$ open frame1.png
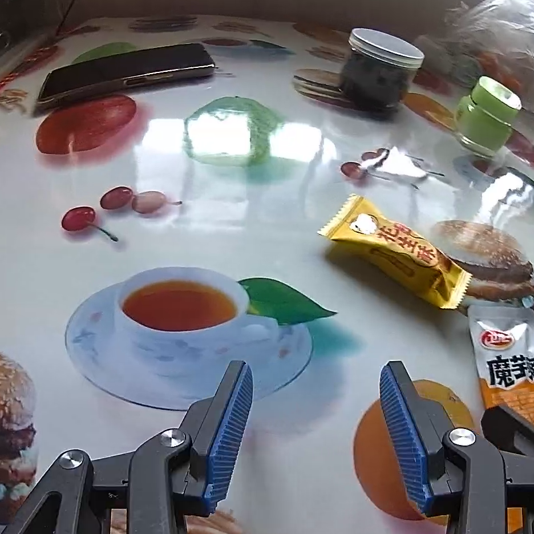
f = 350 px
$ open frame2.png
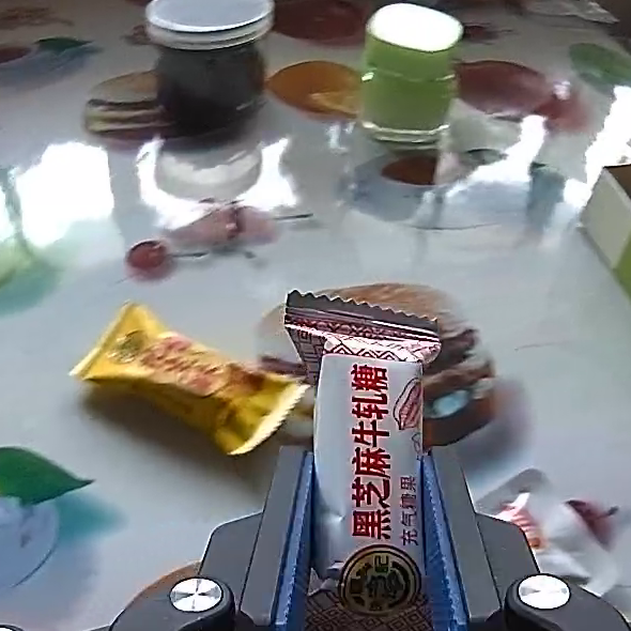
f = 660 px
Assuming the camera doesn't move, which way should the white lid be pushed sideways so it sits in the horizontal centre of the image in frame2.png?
right

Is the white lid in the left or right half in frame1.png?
right

